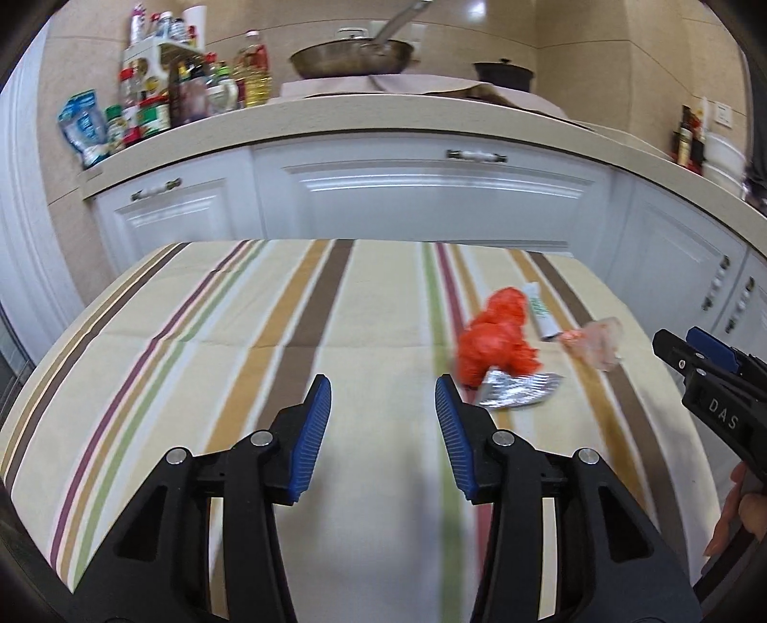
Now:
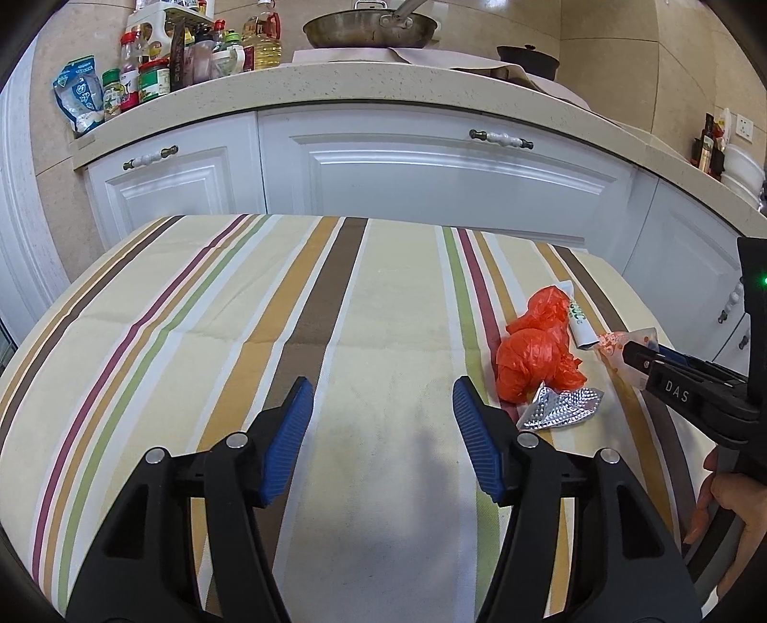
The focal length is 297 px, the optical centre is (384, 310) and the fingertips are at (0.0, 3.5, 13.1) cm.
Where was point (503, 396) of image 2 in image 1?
[463, 381]
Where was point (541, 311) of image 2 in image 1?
[497, 308]
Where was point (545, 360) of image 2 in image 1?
[495, 347]
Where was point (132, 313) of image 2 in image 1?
[151, 329]
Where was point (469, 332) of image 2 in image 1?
[438, 331]
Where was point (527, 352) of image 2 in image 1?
[478, 342]
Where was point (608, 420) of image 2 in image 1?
[569, 402]
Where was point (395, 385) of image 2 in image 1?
[372, 378]
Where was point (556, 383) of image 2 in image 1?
[511, 368]
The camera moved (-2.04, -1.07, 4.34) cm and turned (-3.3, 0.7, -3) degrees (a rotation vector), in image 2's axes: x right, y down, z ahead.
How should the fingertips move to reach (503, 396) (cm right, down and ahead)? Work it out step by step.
Match in image 1: (463, 381)
Lens distortion: too large to triangulate
Estimated depth ≈ 16.9 cm
Right of the camera ≈ 7.4 cm
Down from the camera ≈ 5.4 cm
From the fingertips = (right, down, depth) - fingertips = (7.4, 5.4, 16.9) - (0.0, 3.5, 13.1) = (7.4, 1.9, 3.8) cm
Between the fingers? no
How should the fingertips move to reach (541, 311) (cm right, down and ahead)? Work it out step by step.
Match in image 1: (497, 308)
Lens distortion: too large to triangulate
Estimated depth ≈ 18.2 cm
Right of the camera ≈ 10.7 cm
Down from the camera ≈ 0.1 cm
From the fingertips = (right, down, depth) - fingertips = (10.7, 0.1, 18.2) - (0.0, 3.5, 13.1) = (10.7, -3.4, 5.1) cm
Between the fingers? no
